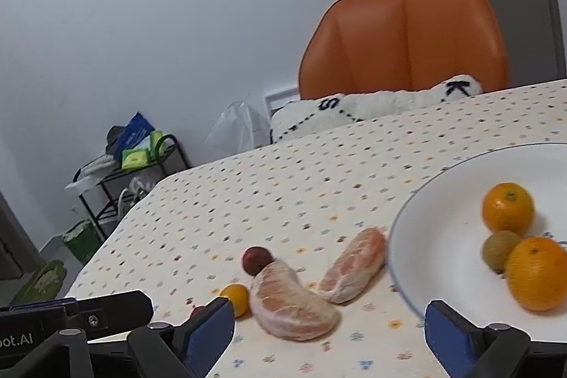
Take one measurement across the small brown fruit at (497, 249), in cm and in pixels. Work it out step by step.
True span ≈ 2.6 cm
Edges: (488, 266), (509, 230)
Apparent span = √((509 - 488)² + (266 - 230)²) = 42 px
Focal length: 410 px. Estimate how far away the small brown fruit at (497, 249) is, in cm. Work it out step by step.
Distance = focal length · true span / apparent span = 410 · 2.6 / 42 = 25.4 cm
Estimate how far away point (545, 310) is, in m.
0.213
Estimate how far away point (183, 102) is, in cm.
187.9
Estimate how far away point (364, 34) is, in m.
0.852
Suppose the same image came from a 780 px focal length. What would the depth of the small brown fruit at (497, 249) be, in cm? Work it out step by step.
Distance = focal length · true span / apparent span = 780 · 2.6 / 42 = 48.3 cm
